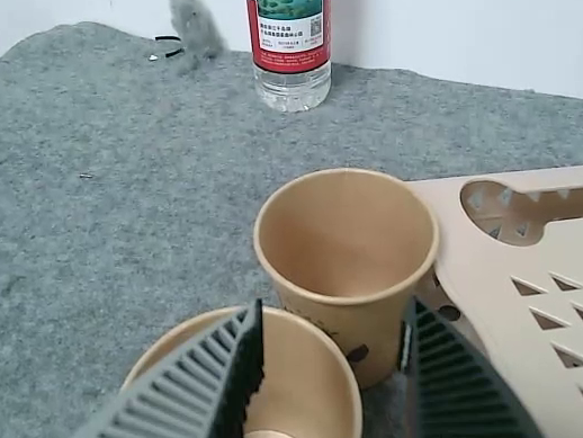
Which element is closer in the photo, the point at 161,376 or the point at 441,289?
the point at 161,376

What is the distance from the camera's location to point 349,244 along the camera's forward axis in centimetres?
22.9

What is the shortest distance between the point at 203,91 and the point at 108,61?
0.10 m

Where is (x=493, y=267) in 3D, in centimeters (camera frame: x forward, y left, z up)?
(18.2, -7.2, -1.7)

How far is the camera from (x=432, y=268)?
18.4 centimetres

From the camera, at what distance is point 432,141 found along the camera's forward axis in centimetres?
35.2

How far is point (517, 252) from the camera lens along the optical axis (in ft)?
0.61

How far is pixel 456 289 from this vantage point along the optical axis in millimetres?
175

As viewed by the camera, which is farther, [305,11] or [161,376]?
[305,11]

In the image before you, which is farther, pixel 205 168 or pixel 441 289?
pixel 205 168

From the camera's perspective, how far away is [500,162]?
33.3cm

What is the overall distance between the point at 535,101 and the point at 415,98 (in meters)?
0.09

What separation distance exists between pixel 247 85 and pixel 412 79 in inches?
5.24

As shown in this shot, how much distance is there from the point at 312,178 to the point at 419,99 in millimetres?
217

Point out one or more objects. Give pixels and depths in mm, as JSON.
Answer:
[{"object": "basket", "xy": [574, 329], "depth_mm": 160}, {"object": "bottle", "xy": [290, 35], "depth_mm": 345}]

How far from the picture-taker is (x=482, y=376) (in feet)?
0.31

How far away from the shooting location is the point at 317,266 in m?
0.23

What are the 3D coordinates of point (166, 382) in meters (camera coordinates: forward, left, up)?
(0.097, 0.024, -0.031)
